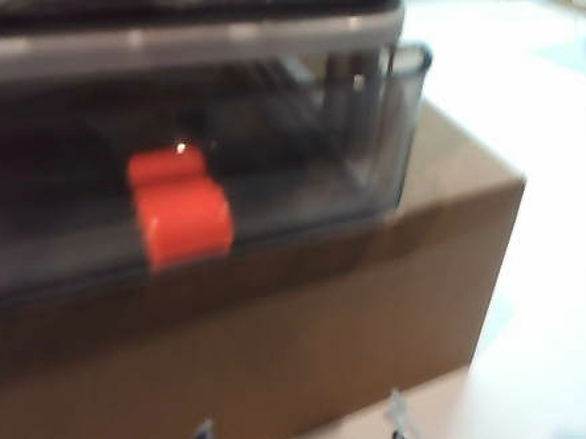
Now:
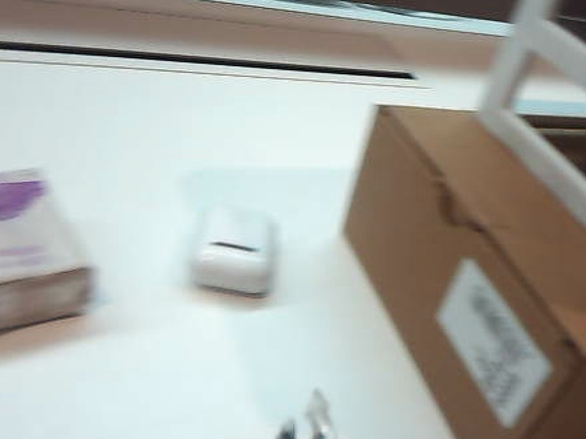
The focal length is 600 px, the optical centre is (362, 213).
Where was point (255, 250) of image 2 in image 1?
out of view
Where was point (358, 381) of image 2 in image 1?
out of view
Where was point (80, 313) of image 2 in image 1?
out of view
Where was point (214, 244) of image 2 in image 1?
out of view
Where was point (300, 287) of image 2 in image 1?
out of view
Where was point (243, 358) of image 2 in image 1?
out of view
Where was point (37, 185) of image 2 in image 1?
out of view
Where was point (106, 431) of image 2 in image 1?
out of view
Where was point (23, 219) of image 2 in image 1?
out of view
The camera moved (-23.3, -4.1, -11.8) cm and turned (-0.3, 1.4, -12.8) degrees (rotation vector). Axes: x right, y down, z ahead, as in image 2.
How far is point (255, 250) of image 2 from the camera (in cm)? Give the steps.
In image 1: out of view, so can't triangulate
Depth ≈ 30.1 cm
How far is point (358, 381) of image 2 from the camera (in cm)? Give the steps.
In image 1: out of view, so can't triangulate
Depth ≈ 28.4 cm
